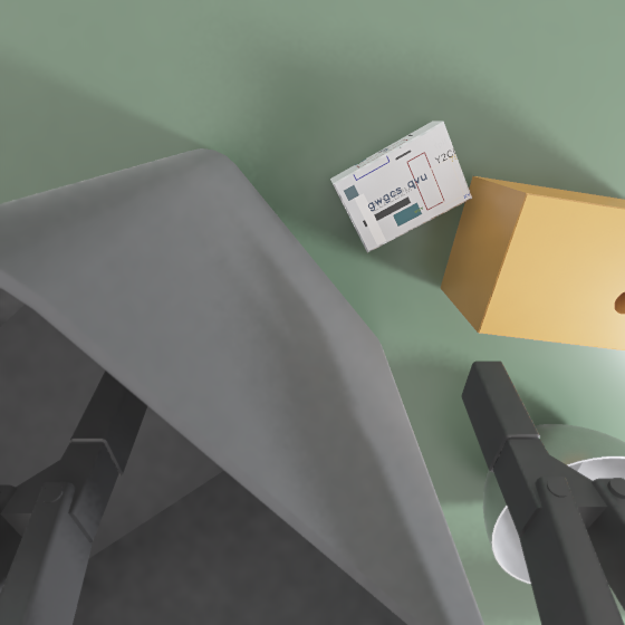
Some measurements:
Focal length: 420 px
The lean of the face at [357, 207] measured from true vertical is 90 degrees.
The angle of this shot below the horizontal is 65 degrees.
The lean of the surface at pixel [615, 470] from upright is 30 degrees.
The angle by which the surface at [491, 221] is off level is 90 degrees.
